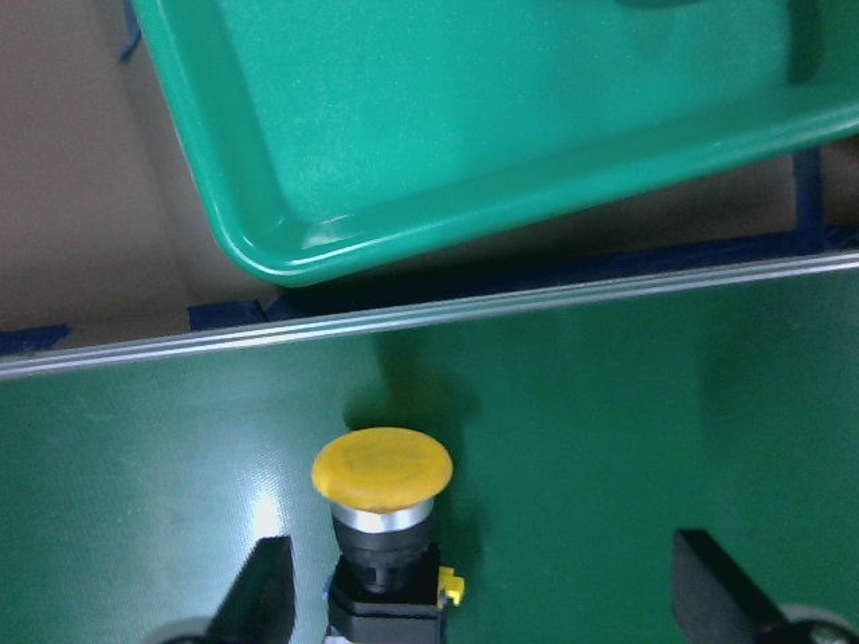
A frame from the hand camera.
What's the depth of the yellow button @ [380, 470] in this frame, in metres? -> 0.172
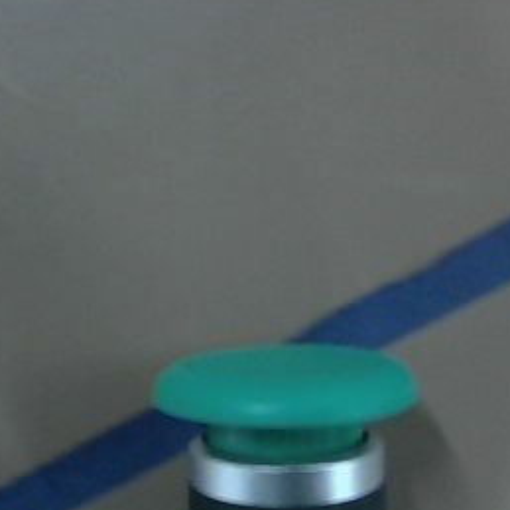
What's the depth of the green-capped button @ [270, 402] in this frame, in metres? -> 0.135
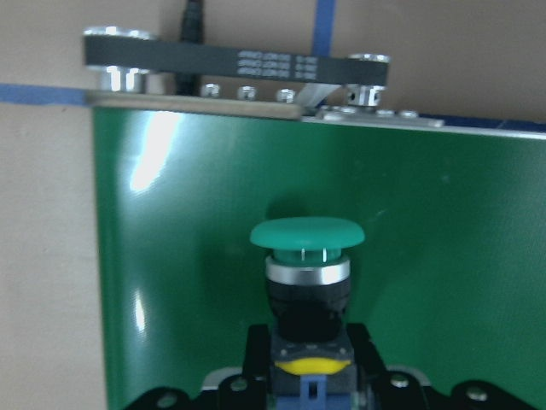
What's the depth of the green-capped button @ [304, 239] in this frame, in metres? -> 0.136
